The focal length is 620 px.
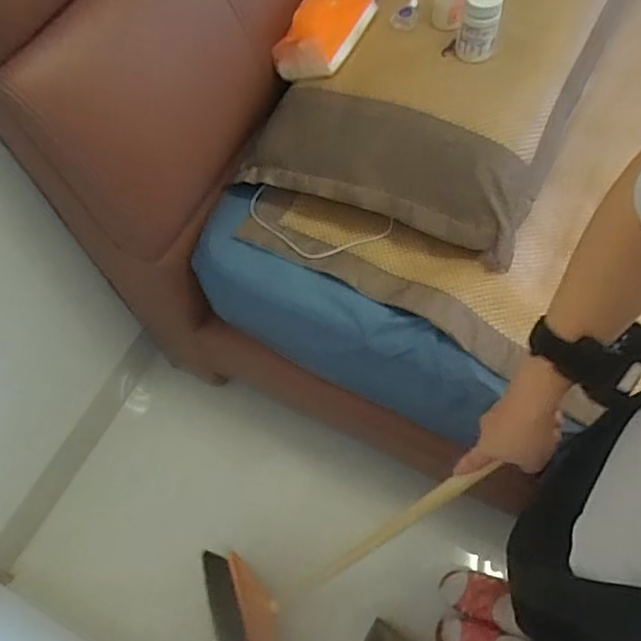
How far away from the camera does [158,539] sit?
1.39 meters

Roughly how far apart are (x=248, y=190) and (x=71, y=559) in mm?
920

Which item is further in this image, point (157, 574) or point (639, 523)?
point (157, 574)

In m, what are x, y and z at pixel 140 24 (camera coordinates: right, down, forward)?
(-0.231, -0.379, 0.803)

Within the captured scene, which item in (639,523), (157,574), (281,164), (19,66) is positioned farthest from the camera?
(157,574)

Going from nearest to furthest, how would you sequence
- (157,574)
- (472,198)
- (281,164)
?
(472,198), (281,164), (157,574)

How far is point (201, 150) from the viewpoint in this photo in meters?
0.93

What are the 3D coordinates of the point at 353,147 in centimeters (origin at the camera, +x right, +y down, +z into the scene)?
(4.5, -23.9, 87.1)

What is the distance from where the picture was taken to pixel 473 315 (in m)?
0.83

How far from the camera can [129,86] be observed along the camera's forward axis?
835 mm

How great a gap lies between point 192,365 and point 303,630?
1.05 metres

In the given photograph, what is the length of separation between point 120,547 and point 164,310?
2.057 ft

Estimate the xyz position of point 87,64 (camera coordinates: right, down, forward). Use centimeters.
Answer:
(-28.8, -31.6, 77.2)

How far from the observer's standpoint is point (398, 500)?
4.636ft

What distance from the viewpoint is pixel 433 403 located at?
89.6 centimetres

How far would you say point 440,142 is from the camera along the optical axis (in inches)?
32.59

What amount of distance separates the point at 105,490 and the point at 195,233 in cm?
70.6

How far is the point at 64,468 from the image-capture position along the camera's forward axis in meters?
1.33

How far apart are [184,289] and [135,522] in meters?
0.65

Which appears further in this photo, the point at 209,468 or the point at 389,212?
the point at 209,468

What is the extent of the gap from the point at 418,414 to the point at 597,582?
1.821ft

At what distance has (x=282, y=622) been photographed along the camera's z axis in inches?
39.90

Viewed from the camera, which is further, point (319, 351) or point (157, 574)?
point (157, 574)
